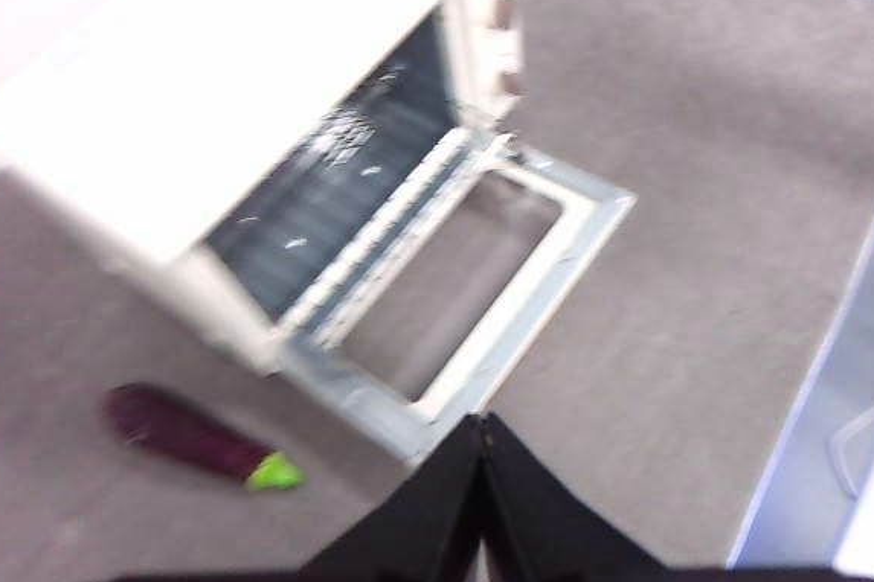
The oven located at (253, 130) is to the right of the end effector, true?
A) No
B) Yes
A) No
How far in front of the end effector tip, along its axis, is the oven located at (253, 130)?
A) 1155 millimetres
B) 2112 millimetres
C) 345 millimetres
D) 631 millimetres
C) 345 millimetres
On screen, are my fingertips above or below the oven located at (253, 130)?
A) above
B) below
B) below
